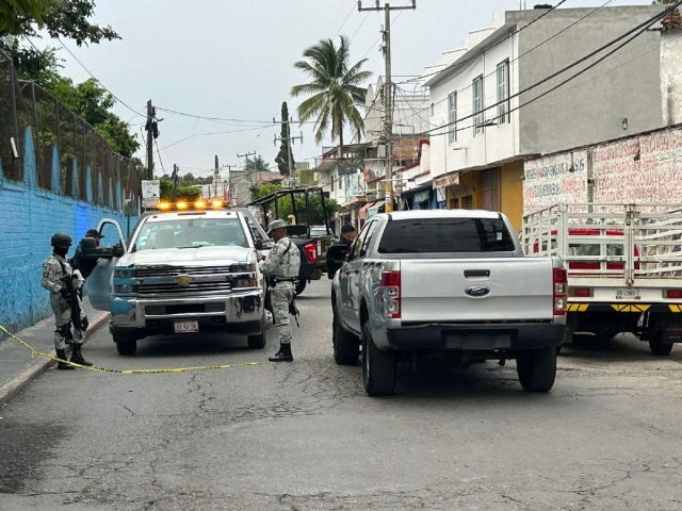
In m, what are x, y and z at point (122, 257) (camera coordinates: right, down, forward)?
(-3.06, 0.02, 13.85)

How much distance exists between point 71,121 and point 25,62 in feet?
18.4

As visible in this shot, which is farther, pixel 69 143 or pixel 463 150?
pixel 463 150

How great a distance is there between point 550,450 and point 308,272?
10345 millimetres

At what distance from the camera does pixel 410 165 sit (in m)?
47.9

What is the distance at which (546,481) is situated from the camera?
247 inches

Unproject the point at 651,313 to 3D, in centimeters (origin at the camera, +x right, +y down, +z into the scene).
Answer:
(379, 71, 1211)

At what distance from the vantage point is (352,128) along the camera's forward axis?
60812 mm

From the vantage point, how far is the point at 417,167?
4628cm

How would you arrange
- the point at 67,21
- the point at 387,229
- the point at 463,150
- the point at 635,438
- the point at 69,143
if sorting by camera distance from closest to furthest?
the point at 635,438
the point at 387,229
the point at 69,143
the point at 67,21
the point at 463,150

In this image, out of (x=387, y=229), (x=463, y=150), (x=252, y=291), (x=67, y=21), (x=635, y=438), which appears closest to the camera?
(x=635, y=438)

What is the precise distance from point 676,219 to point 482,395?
4322 millimetres

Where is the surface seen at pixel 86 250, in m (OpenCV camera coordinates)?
(-3.59, -0.07, 13.99)

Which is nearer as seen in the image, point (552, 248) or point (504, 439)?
point (504, 439)

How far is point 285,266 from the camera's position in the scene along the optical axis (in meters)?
12.0

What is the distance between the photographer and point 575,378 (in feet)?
35.6

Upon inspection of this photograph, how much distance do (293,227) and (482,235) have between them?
4749 millimetres

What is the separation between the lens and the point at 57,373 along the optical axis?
39.2ft

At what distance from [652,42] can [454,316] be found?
77.9ft

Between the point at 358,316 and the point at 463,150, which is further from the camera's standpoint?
the point at 463,150

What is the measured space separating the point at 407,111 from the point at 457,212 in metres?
53.6

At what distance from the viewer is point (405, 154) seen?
60.8 m

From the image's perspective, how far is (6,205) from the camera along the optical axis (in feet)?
50.2
